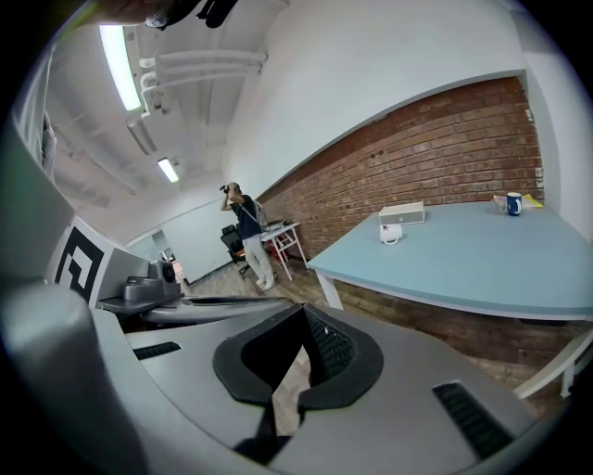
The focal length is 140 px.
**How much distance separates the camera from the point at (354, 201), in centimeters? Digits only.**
120.5

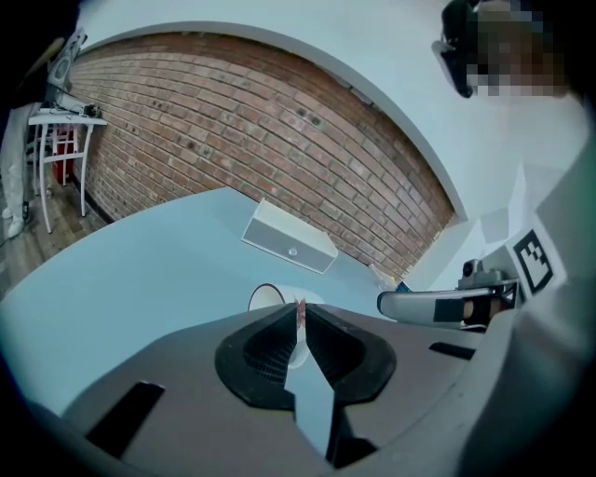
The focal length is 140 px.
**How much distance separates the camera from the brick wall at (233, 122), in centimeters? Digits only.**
45.9

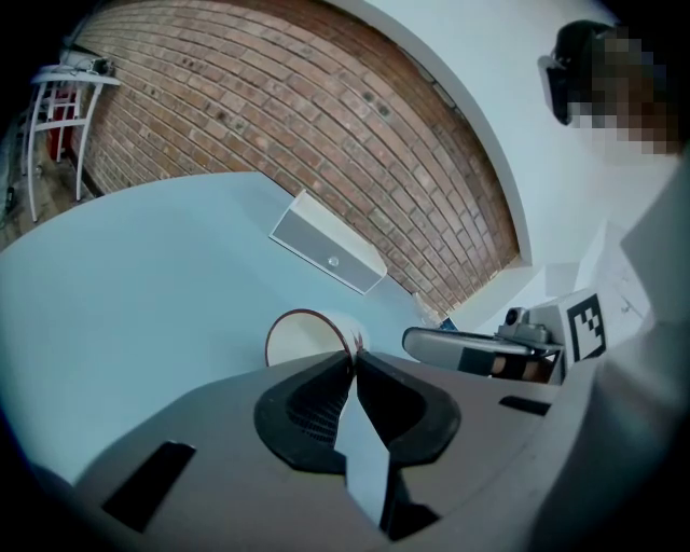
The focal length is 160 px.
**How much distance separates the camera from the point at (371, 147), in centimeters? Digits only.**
46.0

